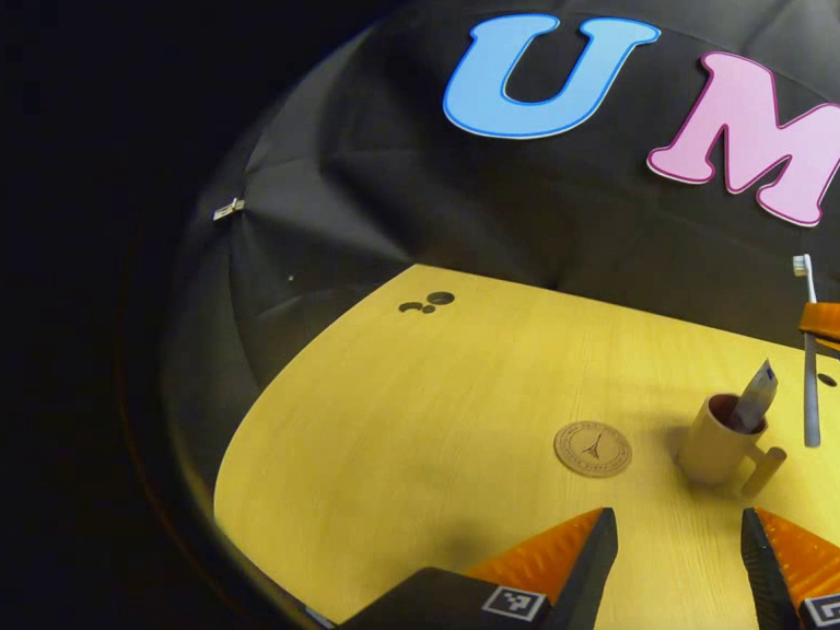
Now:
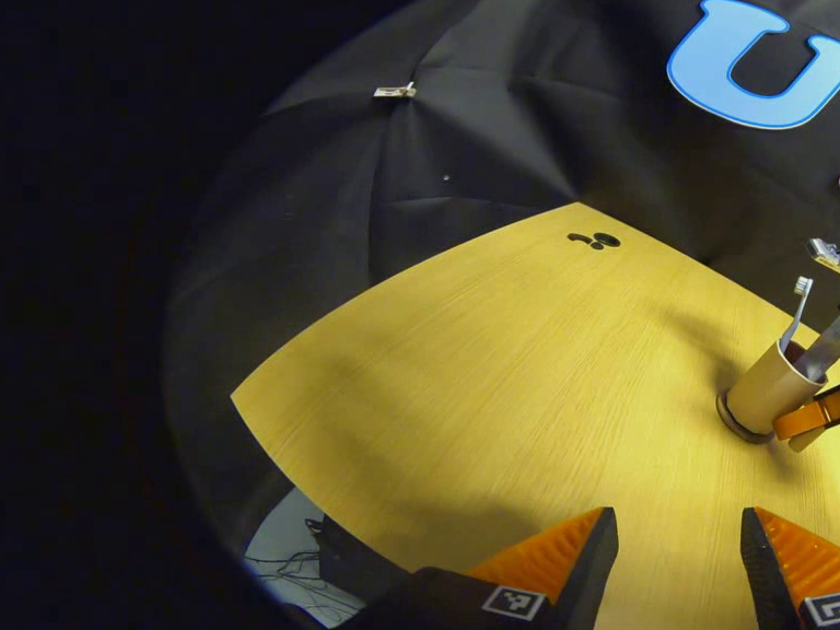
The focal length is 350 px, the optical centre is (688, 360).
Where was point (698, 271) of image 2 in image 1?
[544, 299]
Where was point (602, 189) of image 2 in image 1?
[434, 244]
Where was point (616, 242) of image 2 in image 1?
[450, 297]
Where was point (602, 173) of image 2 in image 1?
[427, 228]
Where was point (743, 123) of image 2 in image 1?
[529, 136]
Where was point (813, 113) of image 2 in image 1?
[598, 101]
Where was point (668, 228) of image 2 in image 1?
[501, 263]
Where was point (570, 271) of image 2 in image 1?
[402, 342]
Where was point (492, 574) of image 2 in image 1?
on the gripper
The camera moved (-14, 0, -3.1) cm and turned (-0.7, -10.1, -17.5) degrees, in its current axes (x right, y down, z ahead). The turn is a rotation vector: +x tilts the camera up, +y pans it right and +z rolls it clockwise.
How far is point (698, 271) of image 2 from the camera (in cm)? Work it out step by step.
Match in image 1: (544, 299)
Lens distortion: too large to triangulate
Depth ≈ 69.3 cm
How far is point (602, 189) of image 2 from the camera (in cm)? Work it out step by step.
Match in image 1: (434, 244)
Lens distortion: too large to triangulate
Depth ≈ 63.2 cm
